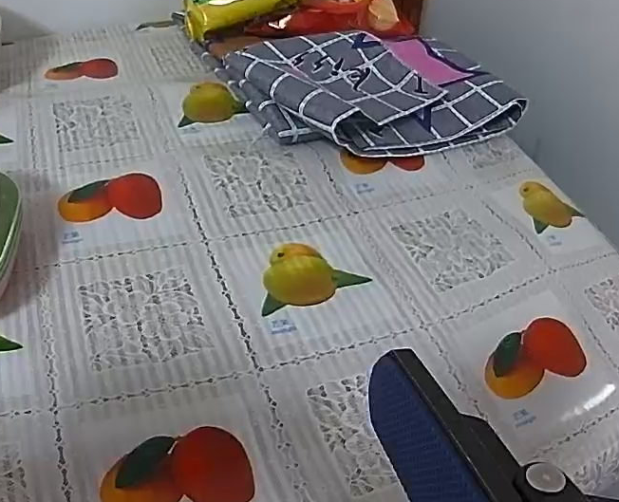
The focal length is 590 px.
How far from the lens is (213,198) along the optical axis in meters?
0.465

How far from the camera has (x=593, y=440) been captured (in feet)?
1.125

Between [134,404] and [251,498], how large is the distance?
0.089 metres

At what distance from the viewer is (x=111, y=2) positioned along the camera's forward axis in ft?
2.230

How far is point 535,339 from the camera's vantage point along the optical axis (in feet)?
1.302

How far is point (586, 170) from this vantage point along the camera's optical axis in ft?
2.105

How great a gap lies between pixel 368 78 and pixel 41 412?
1.448 ft

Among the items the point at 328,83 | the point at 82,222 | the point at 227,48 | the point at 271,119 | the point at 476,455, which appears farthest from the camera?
the point at 227,48

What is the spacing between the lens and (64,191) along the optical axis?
1.457 ft

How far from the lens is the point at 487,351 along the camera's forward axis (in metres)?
0.388

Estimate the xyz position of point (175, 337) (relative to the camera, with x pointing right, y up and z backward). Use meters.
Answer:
(-0.083, -0.055, -0.362)

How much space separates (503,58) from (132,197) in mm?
533

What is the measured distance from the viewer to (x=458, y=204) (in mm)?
497

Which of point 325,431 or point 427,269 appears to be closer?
point 325,431

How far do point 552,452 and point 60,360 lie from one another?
315 millimetres

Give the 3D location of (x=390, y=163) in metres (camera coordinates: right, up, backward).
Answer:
(0.075, 0.077, -0.526)

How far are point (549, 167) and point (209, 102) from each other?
43.4cm

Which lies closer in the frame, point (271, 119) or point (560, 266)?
point (560, 266)

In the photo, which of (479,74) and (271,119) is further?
(479,74)

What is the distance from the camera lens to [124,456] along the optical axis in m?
0.298

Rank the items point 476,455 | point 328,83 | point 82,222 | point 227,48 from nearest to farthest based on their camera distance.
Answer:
point 476,455, point 82,222, point 328,83, point 227,48

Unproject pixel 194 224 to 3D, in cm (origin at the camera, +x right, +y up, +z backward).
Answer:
(-8.8, 2.0, -44.2)

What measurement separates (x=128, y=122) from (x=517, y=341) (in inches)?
15.52
